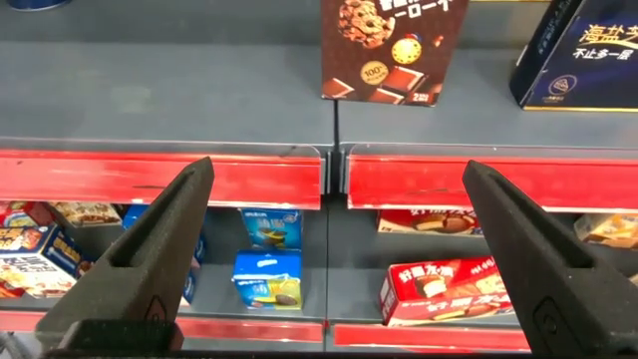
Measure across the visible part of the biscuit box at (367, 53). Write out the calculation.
True size ≈ 9.2 cm
Edges: (321, 53), (453, 53)
Size in pixels = 453 - 321 = 132 px
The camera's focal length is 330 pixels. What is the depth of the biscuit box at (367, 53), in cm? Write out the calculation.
Distance = focal length · true size / size in pixels = 330 · 9.2 / 132 = 23.0 cm
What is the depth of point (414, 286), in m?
0.445
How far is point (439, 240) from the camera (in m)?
0.554
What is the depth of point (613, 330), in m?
0.063
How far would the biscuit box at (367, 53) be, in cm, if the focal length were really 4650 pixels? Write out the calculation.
Distance = focal length · true size / size in pixels = 4650 · 9.2 / 132 = 324.1 cm
